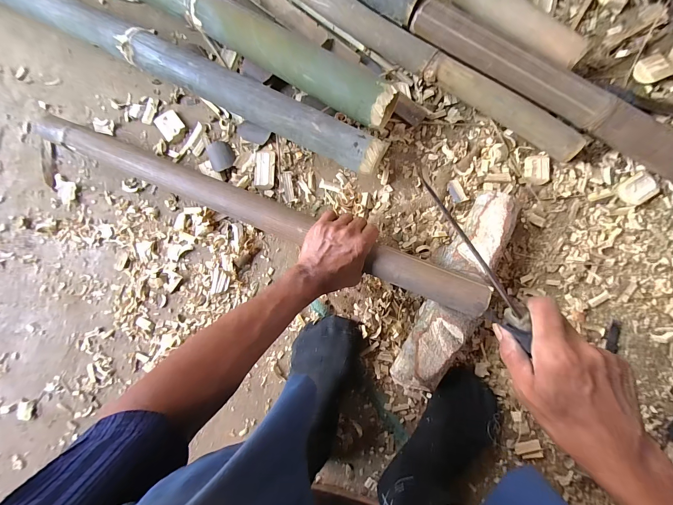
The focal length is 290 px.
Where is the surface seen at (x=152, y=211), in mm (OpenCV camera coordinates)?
(-346, -76, 549)

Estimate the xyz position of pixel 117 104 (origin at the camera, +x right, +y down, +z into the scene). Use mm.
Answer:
(-424, -287, 567)

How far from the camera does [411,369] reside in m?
0.435

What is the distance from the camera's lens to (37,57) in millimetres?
587

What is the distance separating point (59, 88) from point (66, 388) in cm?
57.9

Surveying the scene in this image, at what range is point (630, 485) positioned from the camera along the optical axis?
0.223 metres

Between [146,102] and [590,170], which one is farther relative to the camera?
[146,102]

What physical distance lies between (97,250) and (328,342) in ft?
1.521

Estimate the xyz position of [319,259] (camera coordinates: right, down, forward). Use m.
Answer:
(-0.024, 0.010, 0.416)

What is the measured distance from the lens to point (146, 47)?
0.497 m

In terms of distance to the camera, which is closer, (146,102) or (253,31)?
(253,31)

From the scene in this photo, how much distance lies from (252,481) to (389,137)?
1.668 feet

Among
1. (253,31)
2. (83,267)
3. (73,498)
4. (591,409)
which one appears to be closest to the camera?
(73,498)

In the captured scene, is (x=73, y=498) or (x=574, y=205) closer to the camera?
(x=73, y=498)

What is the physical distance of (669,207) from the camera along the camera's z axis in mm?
466

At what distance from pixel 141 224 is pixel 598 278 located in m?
0.803

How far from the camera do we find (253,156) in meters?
0.541

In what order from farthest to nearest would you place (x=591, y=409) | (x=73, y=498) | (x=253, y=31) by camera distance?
1. (x=253, y=31)
2. (x=591, y=409)
3. (x=73, y=498)

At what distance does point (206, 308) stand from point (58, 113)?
487mm

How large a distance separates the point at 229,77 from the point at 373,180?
0.975 ft

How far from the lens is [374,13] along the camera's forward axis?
50.2 centimetres

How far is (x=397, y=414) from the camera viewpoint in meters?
0.486

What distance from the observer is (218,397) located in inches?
11.71
